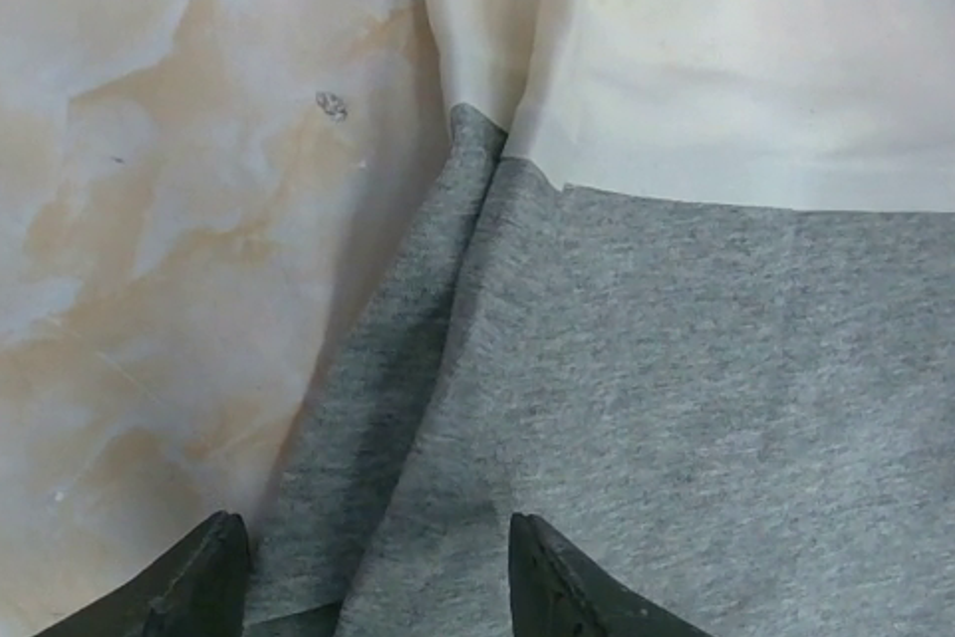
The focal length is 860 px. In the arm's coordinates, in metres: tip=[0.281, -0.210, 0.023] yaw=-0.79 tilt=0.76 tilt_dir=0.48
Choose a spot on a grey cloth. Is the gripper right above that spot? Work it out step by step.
Grey cloth: at (741, 385)
Where the gripper would land: (373, 538)
Offset right in the picture: about 0.078 m
Offset up in the picture: about 0.024 m
Picture right, in the arm's axes = (cos(yaw), sin(yaw)) = (cos(-0.79), sin(-0.79)) = (0.704, -0.710)
Picture up, in the arm's axes = (-sin(yaw), cos(yaw)) = (0.710, 0.704)
Move = offset right * picture right + offset up * picture up = 0.078 * (0.704, -0.710) + 0.024 * (0.710, 0.704) = (0.072, -0.038) m
New position = tip + move = (0.281, -0.210) + (0.072, -0.038) = (0.353, -0.248) m
Distance to move = sqrt(0.072^2 + (-0.038)^2) = 0.081 m
Lined up (within 0.02 m)? 0.081 >= 0.02, so no
